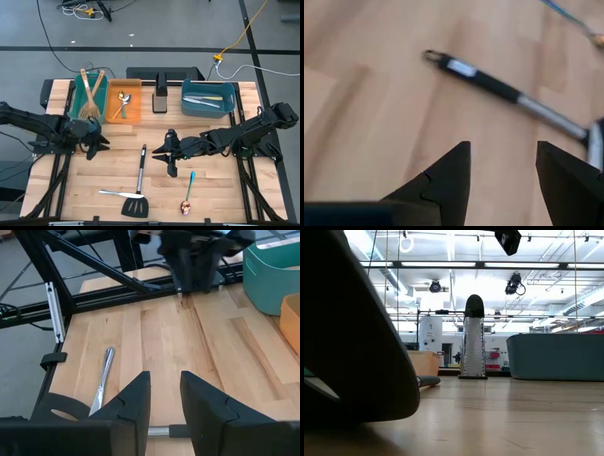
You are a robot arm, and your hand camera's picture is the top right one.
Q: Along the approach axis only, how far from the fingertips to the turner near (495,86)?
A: 20.0 centimetres
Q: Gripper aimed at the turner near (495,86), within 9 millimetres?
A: No
